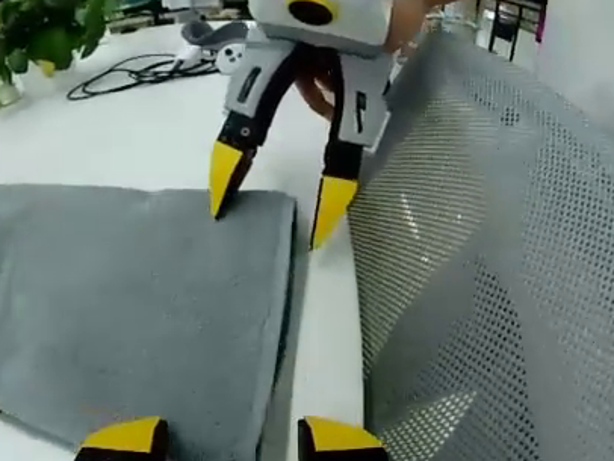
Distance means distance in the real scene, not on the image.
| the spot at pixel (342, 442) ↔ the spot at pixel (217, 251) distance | 14 cm |
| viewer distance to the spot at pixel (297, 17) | 15 cm |
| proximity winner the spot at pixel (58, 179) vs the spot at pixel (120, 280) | the spot at pixel (120, 280) |
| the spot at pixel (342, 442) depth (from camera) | 8 cm |
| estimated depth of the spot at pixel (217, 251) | 19 cm |
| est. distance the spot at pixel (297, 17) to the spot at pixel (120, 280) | 18 cm |
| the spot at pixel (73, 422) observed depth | 10 cm |
